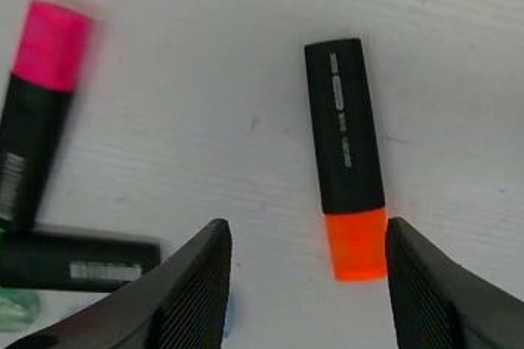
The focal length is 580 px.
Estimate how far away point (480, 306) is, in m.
0.090
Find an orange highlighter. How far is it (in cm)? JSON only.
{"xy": [336, 73], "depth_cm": 24.0}
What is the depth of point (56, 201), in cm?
27.2
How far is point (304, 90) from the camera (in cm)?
25.4
